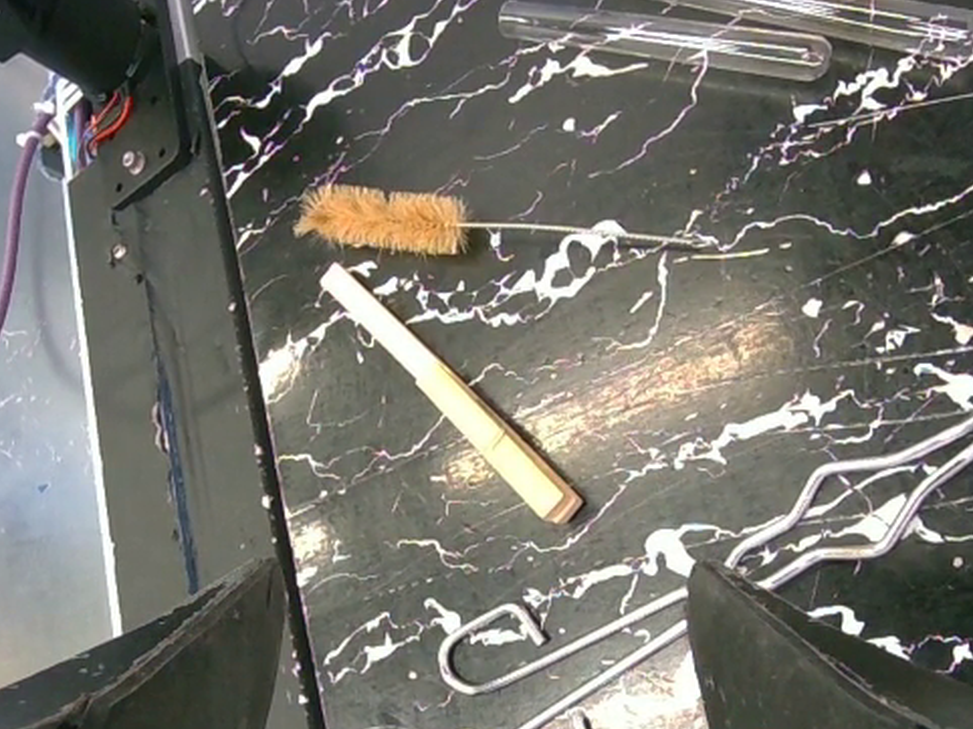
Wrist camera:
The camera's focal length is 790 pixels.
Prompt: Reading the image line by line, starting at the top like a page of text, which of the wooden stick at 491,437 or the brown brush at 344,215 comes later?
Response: The wooden stick

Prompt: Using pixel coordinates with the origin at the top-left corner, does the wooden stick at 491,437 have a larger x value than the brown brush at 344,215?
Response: Yes

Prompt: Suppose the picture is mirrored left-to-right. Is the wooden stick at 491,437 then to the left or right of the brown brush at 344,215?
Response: Left

